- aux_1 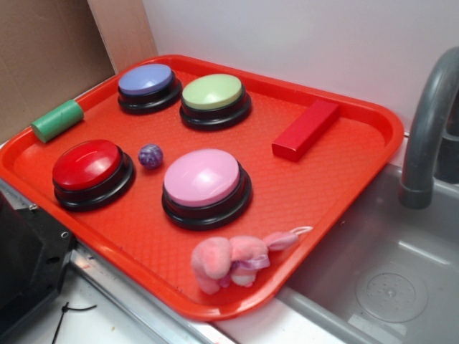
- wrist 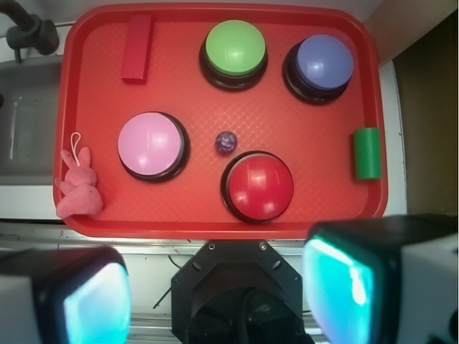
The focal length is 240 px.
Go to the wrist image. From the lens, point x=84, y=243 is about 28.6 cm away.
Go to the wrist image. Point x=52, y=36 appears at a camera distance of 29.4 cm.
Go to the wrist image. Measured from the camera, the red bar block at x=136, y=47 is 29.4 cm away.
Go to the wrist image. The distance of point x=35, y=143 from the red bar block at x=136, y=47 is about 18.0 cm.
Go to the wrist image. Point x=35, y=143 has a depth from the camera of 29.4 cm.
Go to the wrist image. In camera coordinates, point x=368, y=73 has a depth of 30.3 cm.
